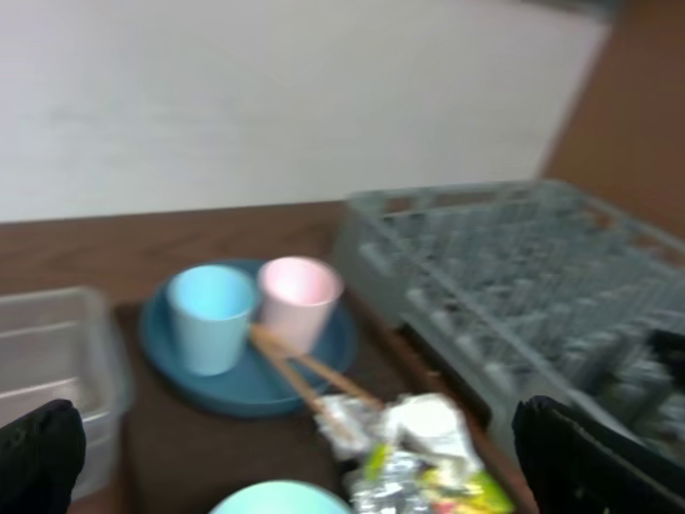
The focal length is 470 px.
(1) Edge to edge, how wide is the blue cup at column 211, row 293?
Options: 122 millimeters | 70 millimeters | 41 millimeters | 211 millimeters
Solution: 70 millimeters
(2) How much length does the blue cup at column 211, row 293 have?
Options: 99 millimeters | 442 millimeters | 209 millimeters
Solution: 99 millimeters
